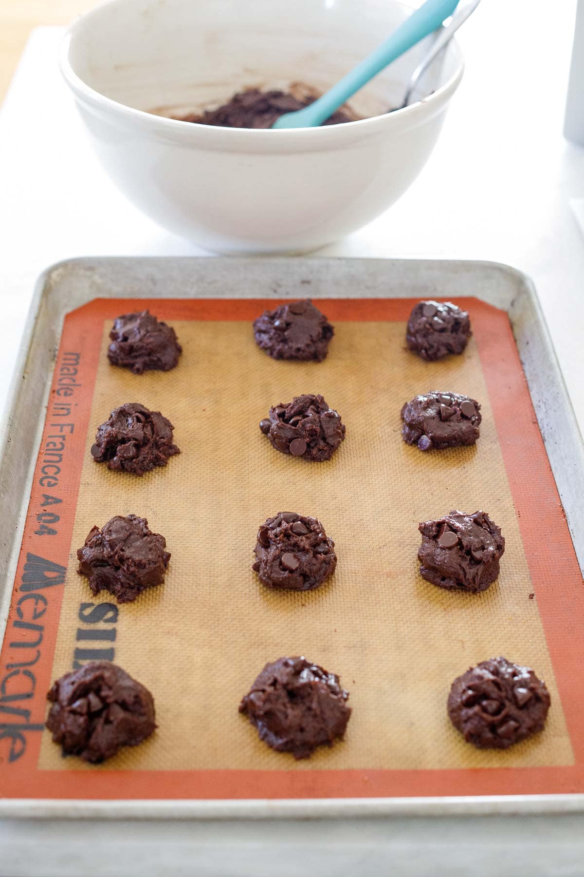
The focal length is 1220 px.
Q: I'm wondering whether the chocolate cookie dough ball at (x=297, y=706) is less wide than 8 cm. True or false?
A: True
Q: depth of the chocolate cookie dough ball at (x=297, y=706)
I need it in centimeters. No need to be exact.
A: 62 cm
